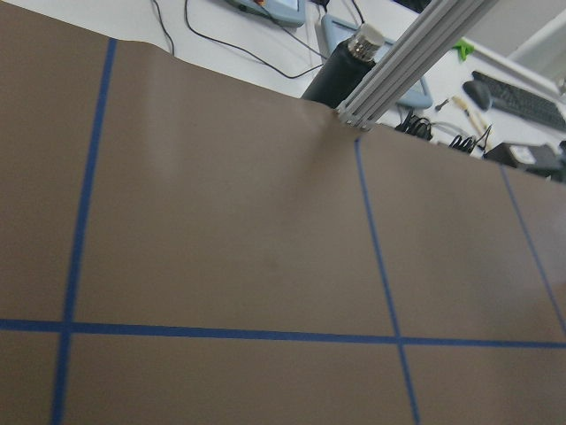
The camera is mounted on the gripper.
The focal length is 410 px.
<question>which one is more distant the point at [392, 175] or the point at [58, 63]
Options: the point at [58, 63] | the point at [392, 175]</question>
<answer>the point at [392, 175]</answer>
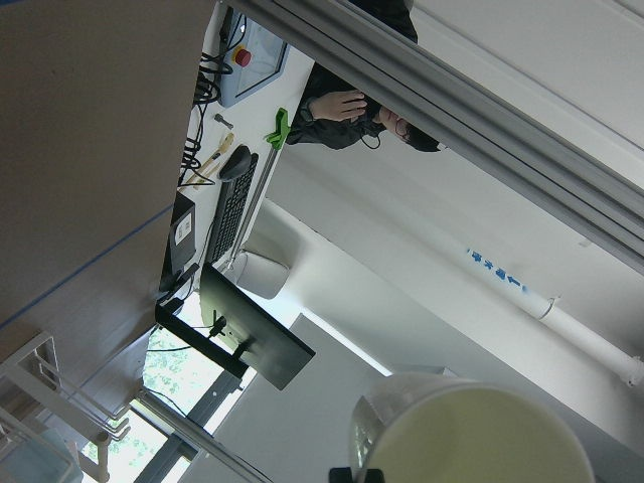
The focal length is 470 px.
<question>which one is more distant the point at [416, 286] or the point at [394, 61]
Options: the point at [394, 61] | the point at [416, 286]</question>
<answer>the point at [416, 286]</answer>
